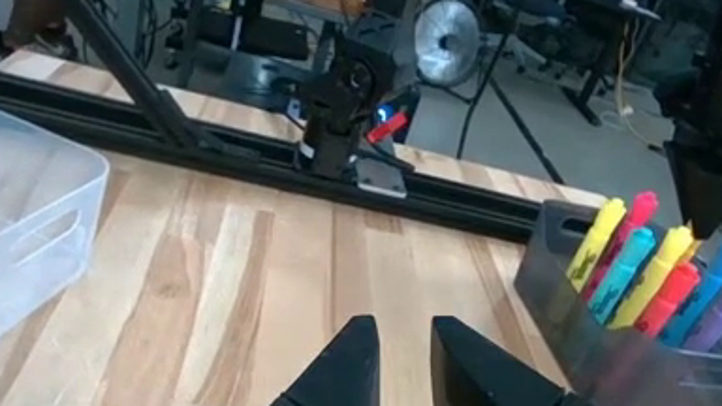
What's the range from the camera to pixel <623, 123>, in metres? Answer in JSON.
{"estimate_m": 4.564}
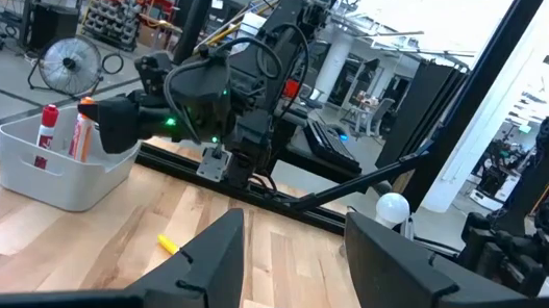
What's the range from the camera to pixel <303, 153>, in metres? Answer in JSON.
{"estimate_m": 1.013}
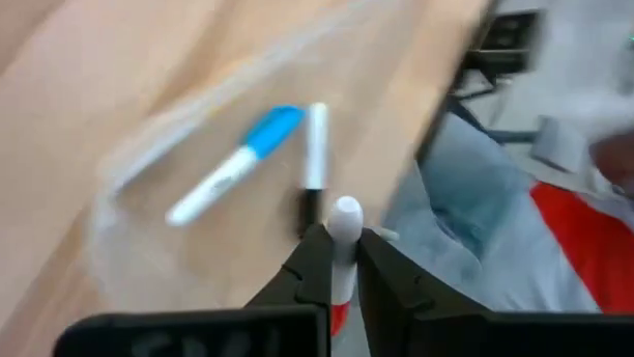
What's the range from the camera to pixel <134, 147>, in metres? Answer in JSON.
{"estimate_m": 0.144}
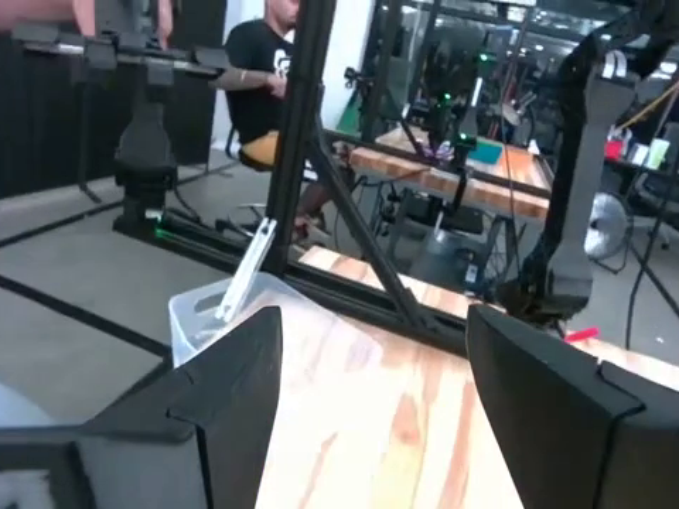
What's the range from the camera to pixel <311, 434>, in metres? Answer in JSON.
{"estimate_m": 0.452}
